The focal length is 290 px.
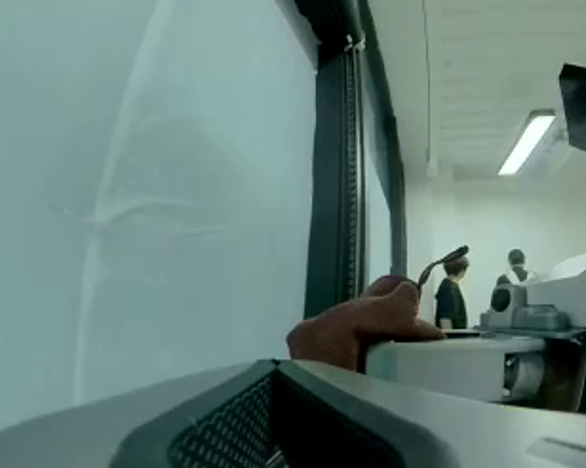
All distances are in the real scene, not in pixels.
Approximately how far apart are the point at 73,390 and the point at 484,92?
3.020 meters

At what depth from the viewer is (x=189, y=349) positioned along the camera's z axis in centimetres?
24.5

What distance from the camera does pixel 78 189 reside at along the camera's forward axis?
0.157 metres

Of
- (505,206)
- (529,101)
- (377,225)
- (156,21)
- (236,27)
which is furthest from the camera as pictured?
(505,206)

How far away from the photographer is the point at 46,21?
0.121 meters

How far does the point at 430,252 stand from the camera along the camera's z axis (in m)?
3.152

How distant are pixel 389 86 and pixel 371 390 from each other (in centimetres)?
241.8

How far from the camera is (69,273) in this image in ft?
0.491

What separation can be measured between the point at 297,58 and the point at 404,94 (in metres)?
2.022

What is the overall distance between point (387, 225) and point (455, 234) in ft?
6.507

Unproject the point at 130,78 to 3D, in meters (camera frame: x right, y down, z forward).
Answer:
(-0.127, -0.123, 0.189)

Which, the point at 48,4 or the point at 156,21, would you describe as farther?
the point at 156,21

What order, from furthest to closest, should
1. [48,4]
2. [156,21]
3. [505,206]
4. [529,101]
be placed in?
[505,206], [529,101], [156,21], [48,4]

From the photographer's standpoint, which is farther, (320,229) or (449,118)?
(449,118)

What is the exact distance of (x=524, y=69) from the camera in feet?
5.855

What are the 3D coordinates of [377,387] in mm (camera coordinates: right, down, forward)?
(28, 51, 87)

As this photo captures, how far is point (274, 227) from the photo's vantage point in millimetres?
411

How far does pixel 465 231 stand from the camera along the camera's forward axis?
3417 millimetres

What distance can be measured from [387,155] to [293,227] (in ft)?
7.020

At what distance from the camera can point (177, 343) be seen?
233 mm

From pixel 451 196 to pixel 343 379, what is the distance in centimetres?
404.0

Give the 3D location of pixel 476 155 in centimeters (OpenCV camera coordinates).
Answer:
(229.0, -96.5, 318.6)

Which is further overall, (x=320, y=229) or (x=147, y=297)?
(x=320, y=229)
